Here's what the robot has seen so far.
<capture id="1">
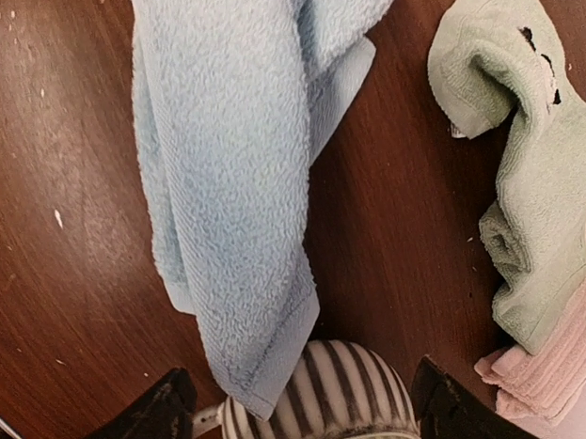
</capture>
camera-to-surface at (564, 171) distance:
0.148 m.
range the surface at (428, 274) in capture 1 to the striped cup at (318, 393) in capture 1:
0.100 m.
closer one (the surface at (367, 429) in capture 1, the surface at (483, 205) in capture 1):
The surface at (367, 429) in capture 1.
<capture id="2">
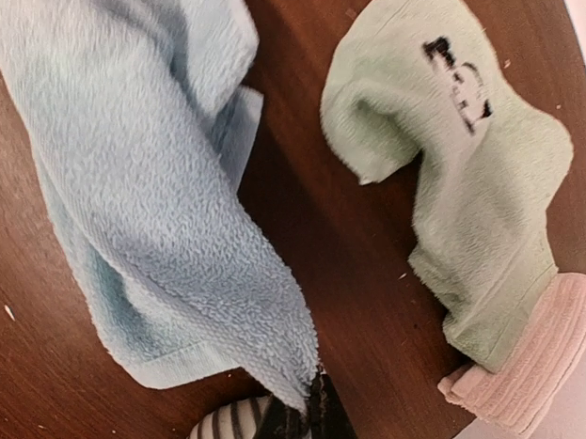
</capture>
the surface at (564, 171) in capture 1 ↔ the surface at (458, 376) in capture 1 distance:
0.180 m.
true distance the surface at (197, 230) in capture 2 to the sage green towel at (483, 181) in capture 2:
0.151 m.
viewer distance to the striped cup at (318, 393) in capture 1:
0.122 m.
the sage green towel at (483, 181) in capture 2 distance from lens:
0.156 m.
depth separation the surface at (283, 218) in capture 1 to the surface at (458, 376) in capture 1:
0.121 m.
